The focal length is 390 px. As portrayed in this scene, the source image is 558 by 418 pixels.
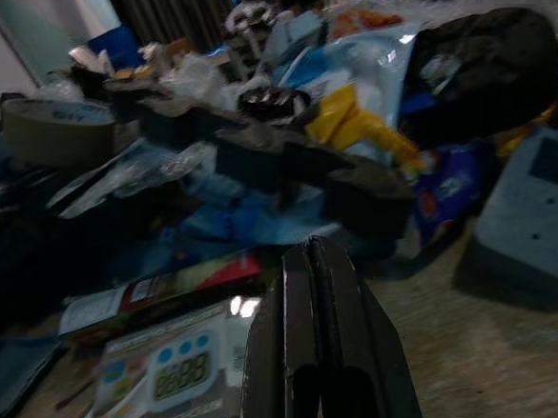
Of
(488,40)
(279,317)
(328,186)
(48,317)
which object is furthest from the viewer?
(48,317)

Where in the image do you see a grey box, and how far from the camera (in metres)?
[535, 208], 0.181 metres

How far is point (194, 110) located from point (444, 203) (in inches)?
5.46

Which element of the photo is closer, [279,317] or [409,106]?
[279,317]

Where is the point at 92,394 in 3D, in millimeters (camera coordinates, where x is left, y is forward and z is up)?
(103, 223, -103)

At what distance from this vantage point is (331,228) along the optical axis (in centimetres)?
19.2

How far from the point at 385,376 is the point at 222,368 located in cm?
13.3

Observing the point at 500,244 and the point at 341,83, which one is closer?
the point at 500,244

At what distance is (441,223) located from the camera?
0.20 meters

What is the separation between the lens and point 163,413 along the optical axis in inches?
6.99

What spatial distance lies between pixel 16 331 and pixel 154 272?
0.10 meters

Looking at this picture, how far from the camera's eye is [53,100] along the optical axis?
1.118ft

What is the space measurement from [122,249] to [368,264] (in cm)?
18.0

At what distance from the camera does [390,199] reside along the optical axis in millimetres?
153

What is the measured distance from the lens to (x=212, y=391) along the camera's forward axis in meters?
0.18

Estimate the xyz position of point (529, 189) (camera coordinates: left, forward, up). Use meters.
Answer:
(-0.119, 0.186, 0.009)

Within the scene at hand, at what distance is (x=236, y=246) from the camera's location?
252 millimetres

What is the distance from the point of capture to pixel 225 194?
255 mm
